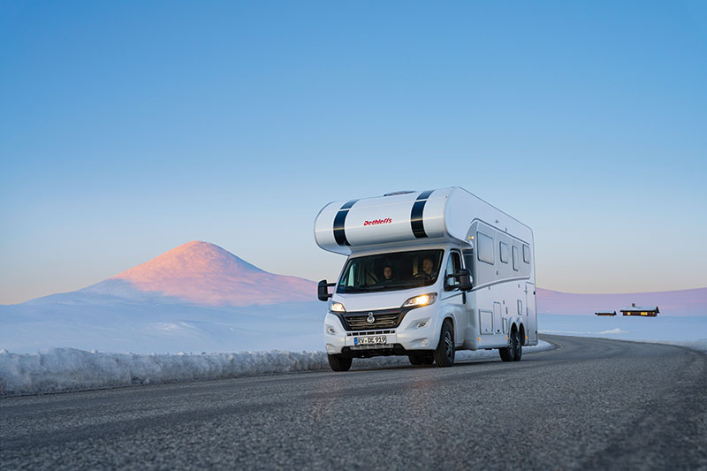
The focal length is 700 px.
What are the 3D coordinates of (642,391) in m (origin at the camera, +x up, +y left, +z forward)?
(-1.34, -2.48, 6.02)

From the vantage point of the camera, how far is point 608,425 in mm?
4000

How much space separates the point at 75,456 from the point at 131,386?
633cm

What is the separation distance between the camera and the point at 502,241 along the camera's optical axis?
16.1 meters

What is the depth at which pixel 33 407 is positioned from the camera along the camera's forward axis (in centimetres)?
639

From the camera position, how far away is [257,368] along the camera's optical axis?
12414mm

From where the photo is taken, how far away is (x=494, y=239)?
15.4 metres

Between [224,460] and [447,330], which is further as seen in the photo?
[447,330]

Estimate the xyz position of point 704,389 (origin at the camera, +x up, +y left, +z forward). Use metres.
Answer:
(-1.39, -3.17, 6.33)

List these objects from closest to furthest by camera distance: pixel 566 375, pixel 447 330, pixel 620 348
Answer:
pixel 566 375 < pixel 447 330 < pixel 620 348

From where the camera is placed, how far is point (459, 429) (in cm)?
399

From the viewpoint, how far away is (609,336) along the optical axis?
50.9 meters

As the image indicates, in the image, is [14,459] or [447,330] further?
[447,330]

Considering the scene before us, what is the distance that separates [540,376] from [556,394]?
7.35 ft

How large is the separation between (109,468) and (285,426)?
4.45 feet

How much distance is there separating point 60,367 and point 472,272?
7.90 metres

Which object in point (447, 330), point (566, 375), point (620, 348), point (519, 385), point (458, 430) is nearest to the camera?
point (458, 430)

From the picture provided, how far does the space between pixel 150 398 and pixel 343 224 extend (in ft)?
23.4

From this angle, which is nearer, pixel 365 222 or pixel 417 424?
pixel 417 424

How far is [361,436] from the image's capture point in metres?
3.76

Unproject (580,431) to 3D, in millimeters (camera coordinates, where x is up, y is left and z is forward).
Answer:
(-1061, -1226, 3799)

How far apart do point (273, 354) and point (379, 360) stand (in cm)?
339

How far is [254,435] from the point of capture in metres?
3.94
